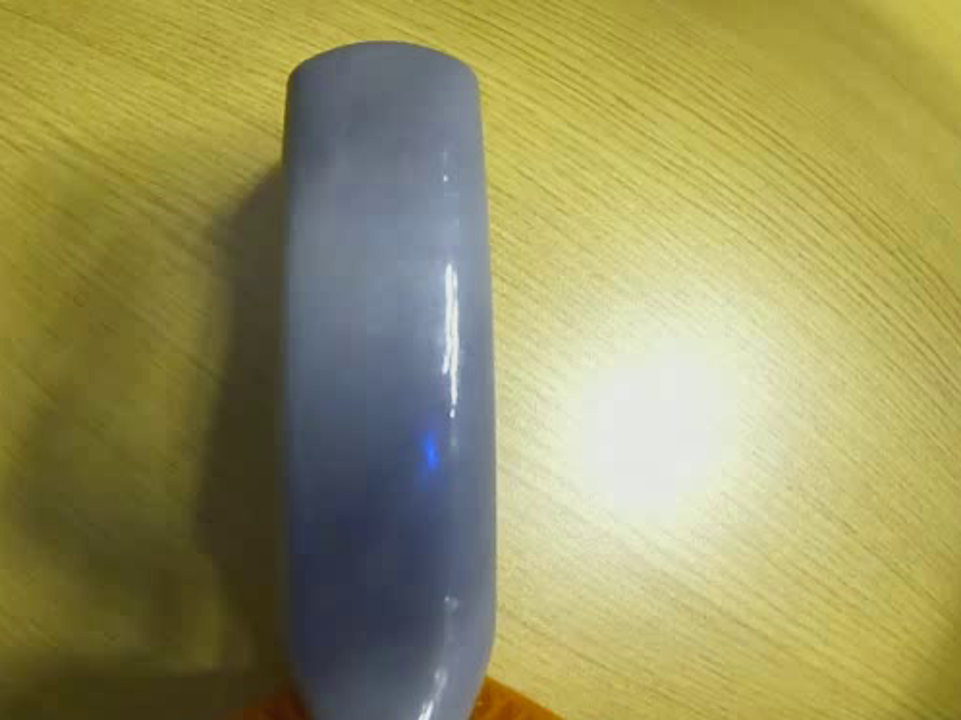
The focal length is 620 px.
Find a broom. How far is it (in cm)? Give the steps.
Location: (390, 404)
Endpoints: (286, 560), (494, 560)
Size in pixels = 494 - 286 = 208 px
Actual size ≈ 3.2 cm
Depth = focal length · actual size / size in pixels = 620 · 3.2 / 208 = 9.5 cm
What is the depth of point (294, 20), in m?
0.13
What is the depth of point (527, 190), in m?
0.13
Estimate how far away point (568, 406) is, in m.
0.12
